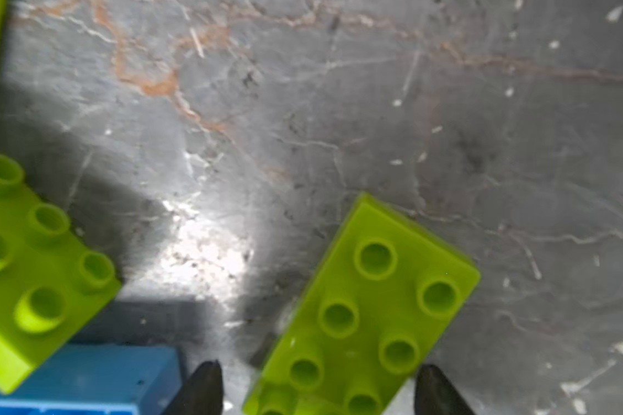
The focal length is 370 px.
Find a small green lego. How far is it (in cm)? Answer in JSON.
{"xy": [363, 325], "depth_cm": 8.7}
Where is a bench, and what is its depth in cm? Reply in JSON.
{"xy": [558, 125], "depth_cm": 8.4}
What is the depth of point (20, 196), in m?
0.093
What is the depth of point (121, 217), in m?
0.099
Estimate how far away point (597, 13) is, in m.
0.079
